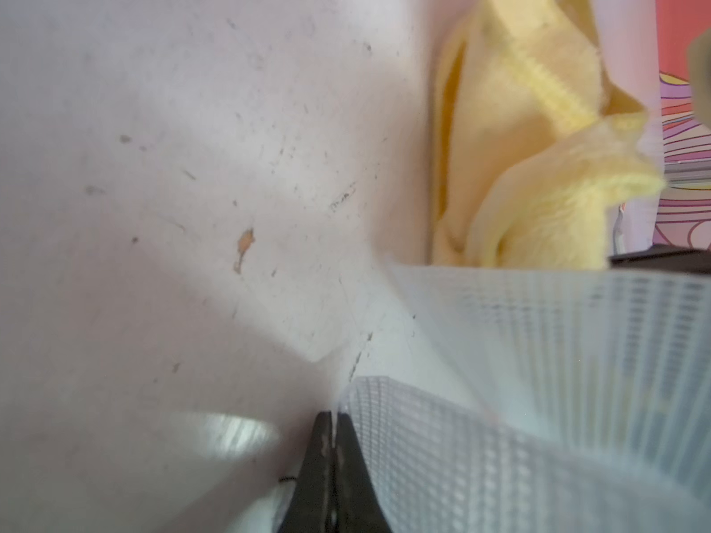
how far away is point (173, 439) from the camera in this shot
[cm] I'd say 6.6 cm.
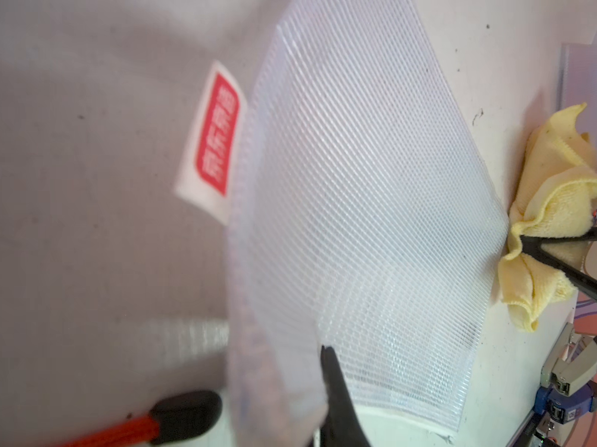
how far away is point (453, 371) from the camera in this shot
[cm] I'd say 18.6 cm.
